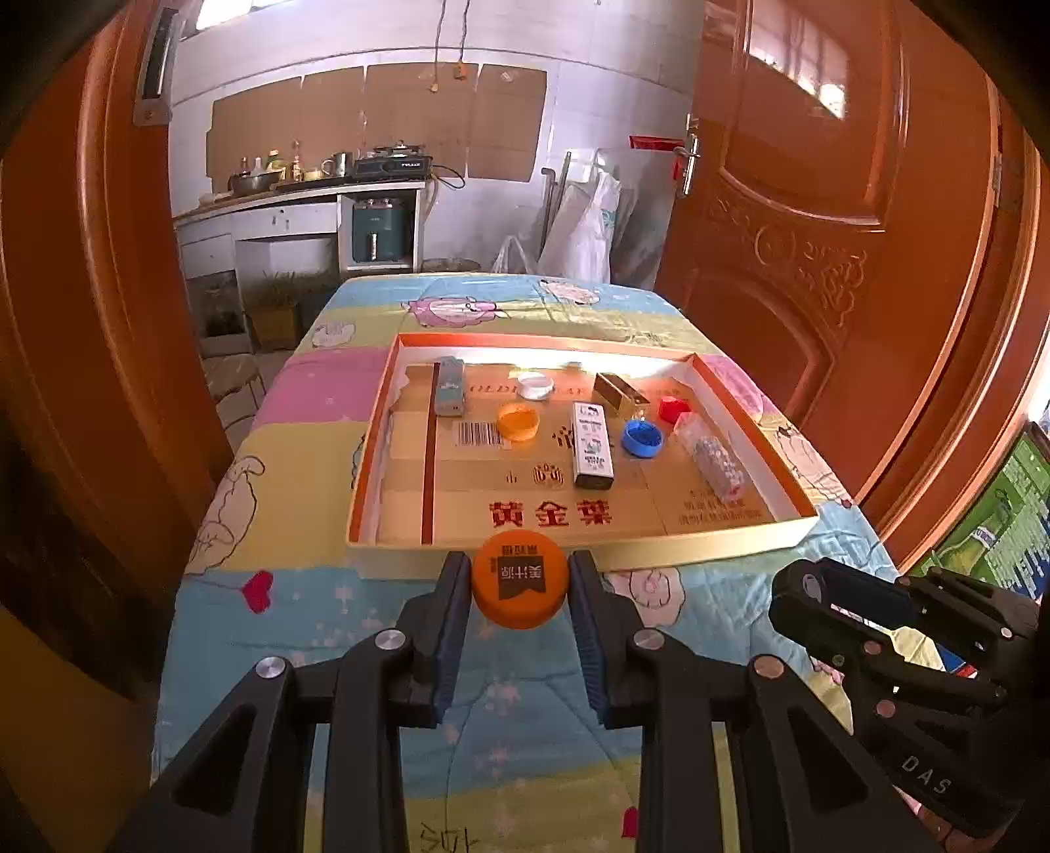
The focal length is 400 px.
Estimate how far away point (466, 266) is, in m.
1.816
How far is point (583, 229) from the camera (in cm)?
127.3
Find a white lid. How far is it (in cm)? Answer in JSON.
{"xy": [535, 386], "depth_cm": 32.7}
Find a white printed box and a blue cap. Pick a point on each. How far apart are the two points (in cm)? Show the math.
White printed box: pixel (592, 445), depth ≈ 27.5 cm
Blue cap: pixel (642, 437), depth ≈ 29.7 cm
Difference in the image plane ≈ 4.3 cm
Depth difference = 29.7 - 27.5 = 2.2 cm
Total distance = √(difference in the image plane² + depth difference²) = √(4.3² + 2.2²) = 4.8 cm
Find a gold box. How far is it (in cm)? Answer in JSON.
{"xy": [619, 392], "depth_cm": 32.5}
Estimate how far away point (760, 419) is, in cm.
37.8
